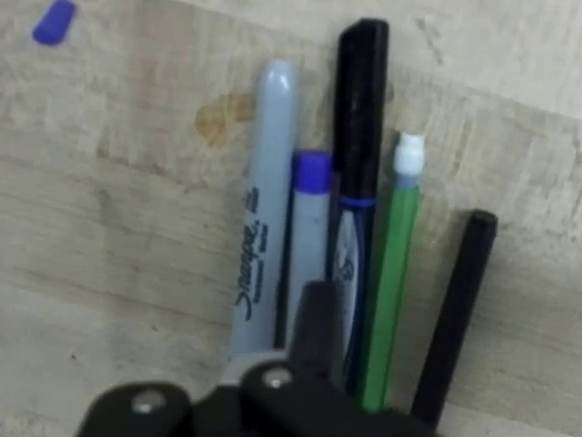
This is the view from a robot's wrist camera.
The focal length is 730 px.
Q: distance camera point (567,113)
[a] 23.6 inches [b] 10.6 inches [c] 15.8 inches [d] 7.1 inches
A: [d] 7.1 inches
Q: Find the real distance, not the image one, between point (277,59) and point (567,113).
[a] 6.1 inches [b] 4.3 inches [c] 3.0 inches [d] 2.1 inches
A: [c] 3.0 inches
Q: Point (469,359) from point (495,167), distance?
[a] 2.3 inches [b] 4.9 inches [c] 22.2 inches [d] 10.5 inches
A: [a] 2.3 inches
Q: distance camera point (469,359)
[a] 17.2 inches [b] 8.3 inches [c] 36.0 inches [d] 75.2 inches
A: [b] 8.3 inches
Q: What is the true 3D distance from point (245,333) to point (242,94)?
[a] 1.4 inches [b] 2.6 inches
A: [b] 2.6 inches
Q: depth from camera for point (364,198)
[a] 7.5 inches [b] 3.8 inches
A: [a] 7.5 inches
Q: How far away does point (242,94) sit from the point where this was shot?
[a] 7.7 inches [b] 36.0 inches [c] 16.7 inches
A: [a] 7.7 inches
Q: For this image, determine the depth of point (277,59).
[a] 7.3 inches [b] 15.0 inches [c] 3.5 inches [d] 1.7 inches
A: [a] 7.3 inches
